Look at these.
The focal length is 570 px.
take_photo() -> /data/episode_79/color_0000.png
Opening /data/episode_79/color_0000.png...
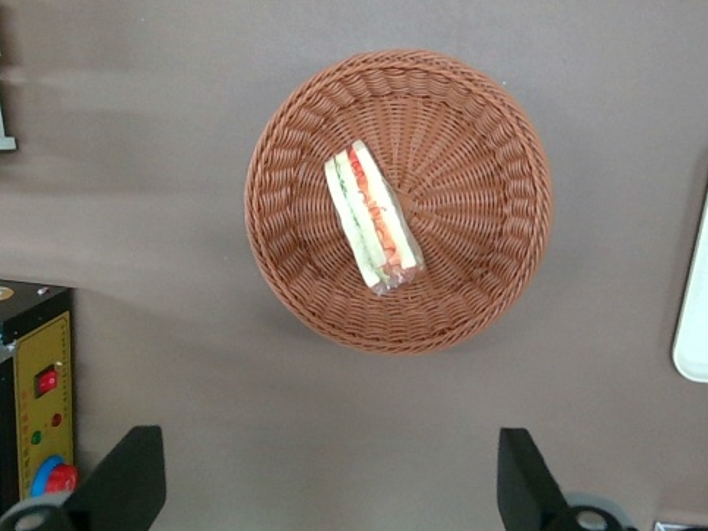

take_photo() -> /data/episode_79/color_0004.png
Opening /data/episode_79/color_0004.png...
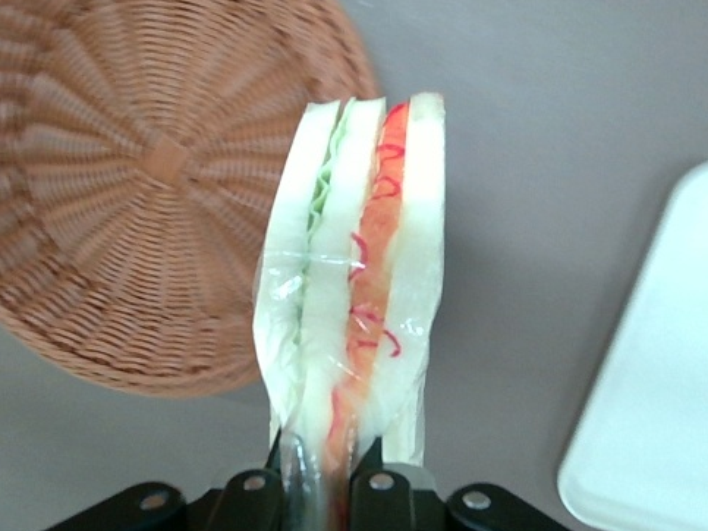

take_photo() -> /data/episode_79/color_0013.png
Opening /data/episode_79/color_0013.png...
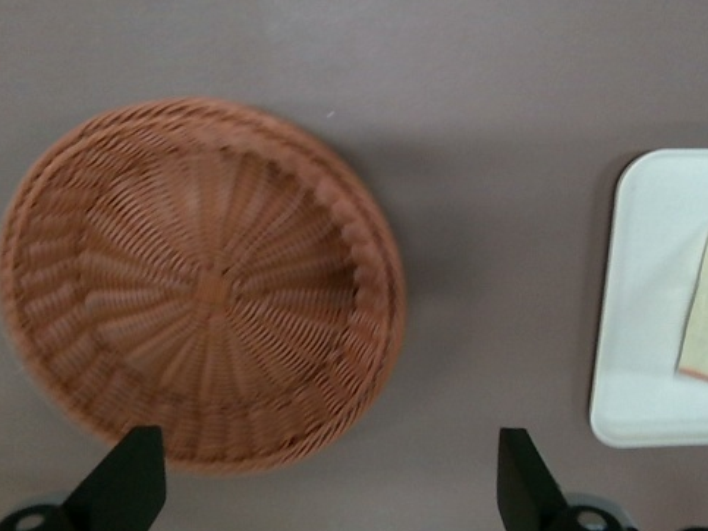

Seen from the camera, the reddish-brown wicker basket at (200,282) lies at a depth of 0.46 metres.
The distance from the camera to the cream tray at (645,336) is 0.48 metres.
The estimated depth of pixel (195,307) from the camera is 0.47 metres.
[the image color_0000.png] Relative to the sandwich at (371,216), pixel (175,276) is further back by 0.13 metres.
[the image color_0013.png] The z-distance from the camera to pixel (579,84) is 0.41 metres.
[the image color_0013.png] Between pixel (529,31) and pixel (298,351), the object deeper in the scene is pixel (298,351).
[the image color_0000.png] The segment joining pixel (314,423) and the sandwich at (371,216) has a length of 0.28 metres.
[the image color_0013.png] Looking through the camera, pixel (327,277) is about 0.46 metres away.
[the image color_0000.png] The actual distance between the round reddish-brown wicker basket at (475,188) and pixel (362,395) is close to 0.27 metres.
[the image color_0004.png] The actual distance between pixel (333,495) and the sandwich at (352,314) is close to 0.04 metres.
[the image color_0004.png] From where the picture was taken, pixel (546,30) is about 0.34 metres away.
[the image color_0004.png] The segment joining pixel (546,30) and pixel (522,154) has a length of 0.08 metres.
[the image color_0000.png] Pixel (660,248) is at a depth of 0.59 metres.
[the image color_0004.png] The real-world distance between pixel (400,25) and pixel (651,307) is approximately 0.25 metres.
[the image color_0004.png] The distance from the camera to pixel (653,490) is 0.40 metres.
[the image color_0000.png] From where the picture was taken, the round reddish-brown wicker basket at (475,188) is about 0.58 metres away.
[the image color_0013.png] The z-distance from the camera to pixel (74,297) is 0.46 metres.
